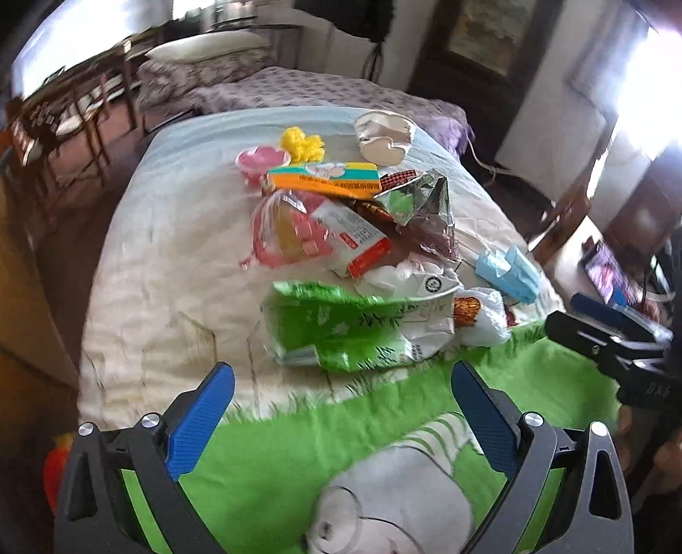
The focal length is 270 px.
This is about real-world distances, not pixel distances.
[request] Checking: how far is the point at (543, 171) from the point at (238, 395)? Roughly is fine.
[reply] 170cm
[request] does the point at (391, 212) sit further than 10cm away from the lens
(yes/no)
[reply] Yes
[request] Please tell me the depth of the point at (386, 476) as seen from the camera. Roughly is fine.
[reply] 9cm
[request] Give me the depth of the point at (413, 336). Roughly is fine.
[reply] 18cm
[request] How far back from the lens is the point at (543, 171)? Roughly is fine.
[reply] 112cm
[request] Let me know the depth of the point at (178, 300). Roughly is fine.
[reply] 17cm
